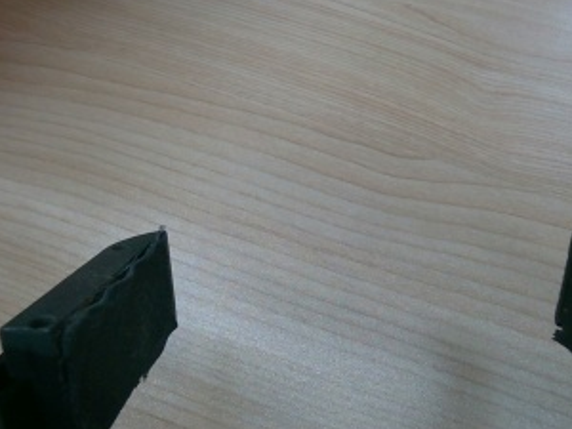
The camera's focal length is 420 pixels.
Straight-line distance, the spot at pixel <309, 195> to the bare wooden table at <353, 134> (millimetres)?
36 mm
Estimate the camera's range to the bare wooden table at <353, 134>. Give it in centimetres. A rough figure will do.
17 cm
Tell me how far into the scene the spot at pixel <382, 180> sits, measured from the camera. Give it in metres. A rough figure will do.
0.16 m
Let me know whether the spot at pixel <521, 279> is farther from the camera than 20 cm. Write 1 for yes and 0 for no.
0
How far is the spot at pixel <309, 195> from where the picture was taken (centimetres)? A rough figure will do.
16 cm
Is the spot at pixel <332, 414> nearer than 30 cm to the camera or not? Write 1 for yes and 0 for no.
1
